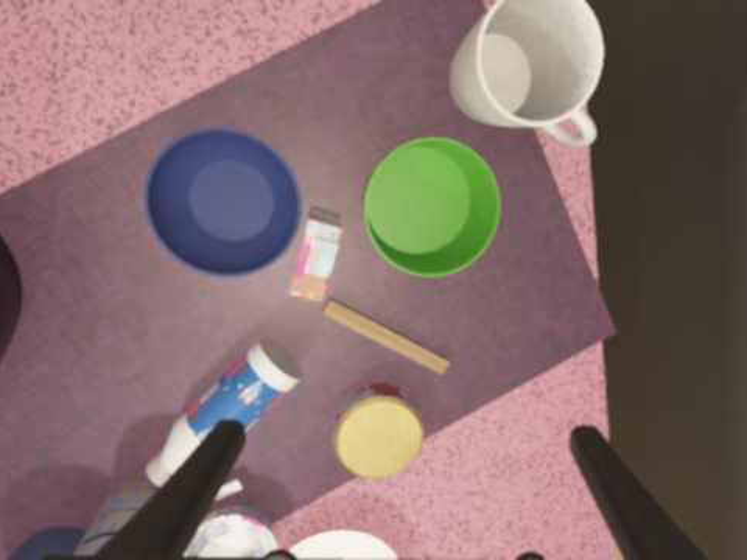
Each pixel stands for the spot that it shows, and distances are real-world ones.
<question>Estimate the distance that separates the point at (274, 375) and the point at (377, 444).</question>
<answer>119 mm</answer>
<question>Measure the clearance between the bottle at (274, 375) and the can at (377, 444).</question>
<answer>51 mm</answer>
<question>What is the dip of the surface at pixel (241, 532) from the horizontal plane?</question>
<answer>0 degrees</answer>
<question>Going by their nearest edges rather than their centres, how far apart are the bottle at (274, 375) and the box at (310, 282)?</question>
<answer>67 mm</answer>
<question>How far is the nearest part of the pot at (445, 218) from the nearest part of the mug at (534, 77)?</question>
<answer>27 mm</answer>
